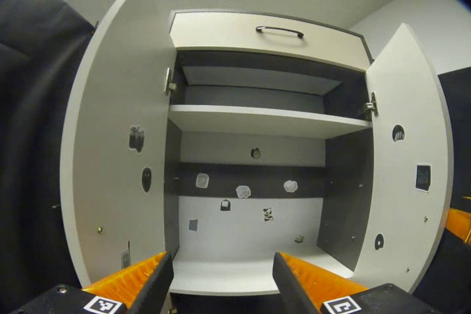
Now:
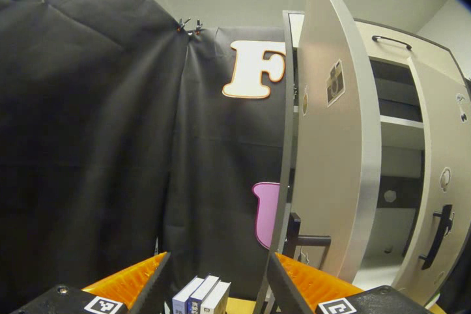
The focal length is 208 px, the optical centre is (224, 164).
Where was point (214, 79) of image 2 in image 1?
hidden
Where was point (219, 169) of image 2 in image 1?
hidden
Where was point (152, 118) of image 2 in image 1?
[57, 122]
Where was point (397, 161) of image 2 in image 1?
[296, 151]
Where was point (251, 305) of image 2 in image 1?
hidden
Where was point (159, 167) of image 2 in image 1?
hidden
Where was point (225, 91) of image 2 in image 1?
hidden
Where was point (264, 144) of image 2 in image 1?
hidden
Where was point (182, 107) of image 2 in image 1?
hidden
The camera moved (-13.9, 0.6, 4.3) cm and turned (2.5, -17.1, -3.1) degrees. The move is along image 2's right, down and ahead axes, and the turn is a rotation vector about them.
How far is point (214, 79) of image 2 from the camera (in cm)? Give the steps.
Match in image 1: hidden, so can't triangulate
Depth by eye ≈ 74.2 cm
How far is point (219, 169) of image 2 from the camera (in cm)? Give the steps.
Match in image 1: hidden, so can't triangulate
Depth by eye ≈ 73.5 cm
